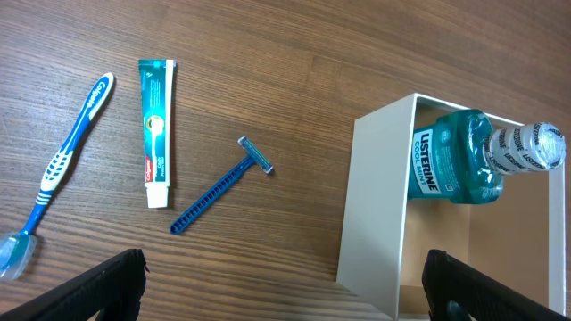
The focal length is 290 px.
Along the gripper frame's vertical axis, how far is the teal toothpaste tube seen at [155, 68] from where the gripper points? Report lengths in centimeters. You'd move 3.1 centimeters up.
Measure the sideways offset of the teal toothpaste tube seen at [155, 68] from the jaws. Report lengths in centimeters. Something like 12.5 centimeters to the left.
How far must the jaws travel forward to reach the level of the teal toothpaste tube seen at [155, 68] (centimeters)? Estimated 21.8 centimeters.
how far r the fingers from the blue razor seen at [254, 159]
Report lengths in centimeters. It measures 20.1 centimeters.
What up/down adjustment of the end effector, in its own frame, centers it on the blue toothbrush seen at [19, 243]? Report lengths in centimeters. It's 8.8 centimeters down in the gripper's frame.
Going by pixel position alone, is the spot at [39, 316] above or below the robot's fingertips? In the picture, the spot at [39, 316] is below the robot's fingertips.
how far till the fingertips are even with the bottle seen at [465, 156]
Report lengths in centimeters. Estimated 12.7 centimeters.
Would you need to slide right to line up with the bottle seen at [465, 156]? yes
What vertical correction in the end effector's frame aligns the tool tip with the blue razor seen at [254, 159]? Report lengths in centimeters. You'd move 5.4 centimeters down.
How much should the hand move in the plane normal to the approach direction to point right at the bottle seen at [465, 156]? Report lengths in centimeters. It's 13.7 centimeters to the right and 2.1 centimeters down in the gripper's frame.
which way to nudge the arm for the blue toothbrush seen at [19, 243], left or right I'm going with left.
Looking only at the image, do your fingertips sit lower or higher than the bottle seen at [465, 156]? The fingertips are lower in the image.
